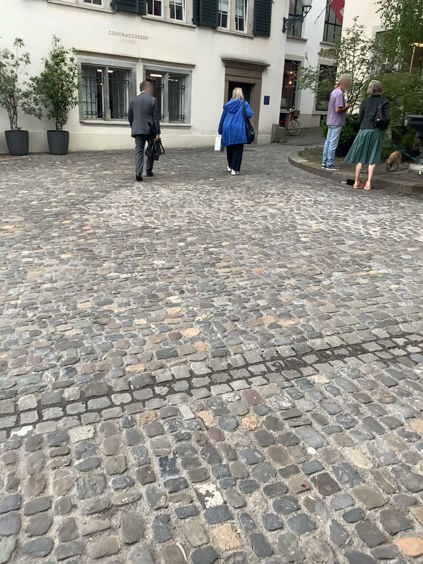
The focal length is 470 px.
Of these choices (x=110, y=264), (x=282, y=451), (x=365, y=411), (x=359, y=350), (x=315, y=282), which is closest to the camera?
(x=282, y=451)

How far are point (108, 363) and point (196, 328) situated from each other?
0.63 meters

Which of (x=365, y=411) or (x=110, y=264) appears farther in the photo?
(x=110, y=264)

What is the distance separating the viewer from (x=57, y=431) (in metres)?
2.07

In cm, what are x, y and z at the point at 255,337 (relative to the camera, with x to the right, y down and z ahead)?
(28, 38, 290)

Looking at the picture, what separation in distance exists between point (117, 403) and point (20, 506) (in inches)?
26.6

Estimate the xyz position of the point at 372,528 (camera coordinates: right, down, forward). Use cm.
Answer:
(54, 85, 158)

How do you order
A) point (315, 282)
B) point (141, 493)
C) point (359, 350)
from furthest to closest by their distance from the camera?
point (315, 282)
point (359, 350)
point (141, 493)

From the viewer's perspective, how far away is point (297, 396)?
7.61ft

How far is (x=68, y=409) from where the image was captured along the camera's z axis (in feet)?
7.27

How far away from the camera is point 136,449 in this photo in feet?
6.42

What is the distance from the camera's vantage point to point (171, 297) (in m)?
3.43

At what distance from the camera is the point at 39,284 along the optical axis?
3666 mm

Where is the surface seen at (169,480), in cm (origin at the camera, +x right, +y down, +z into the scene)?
(-16, 78, 179)

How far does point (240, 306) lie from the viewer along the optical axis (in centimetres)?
331

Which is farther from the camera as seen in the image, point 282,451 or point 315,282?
point 315,282

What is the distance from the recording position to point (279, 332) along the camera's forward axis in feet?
9.72

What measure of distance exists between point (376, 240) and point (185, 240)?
6.46 ft

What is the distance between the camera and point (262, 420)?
2.14 metres

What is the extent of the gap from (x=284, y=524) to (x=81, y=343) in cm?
163

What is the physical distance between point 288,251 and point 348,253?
21.8 inches

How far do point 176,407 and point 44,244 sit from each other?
9.56 ft

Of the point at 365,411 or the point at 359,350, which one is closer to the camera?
the point at 365,411
